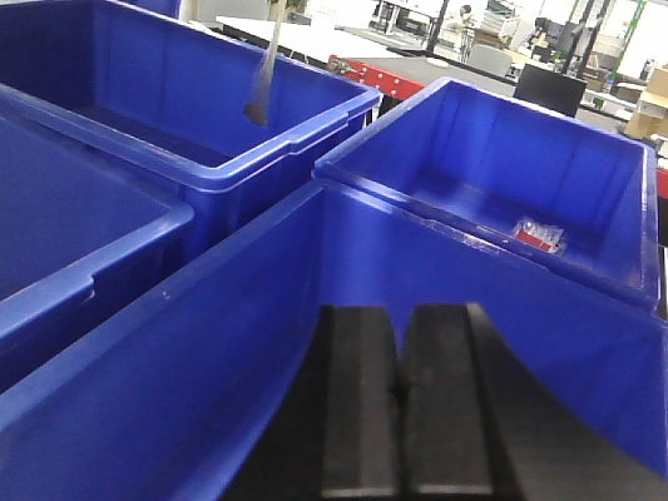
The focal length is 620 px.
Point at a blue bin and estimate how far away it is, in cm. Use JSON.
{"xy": [473, 159], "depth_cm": 111.4}
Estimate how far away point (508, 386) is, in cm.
8.8
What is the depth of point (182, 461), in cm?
44.4
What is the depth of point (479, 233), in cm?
57.3
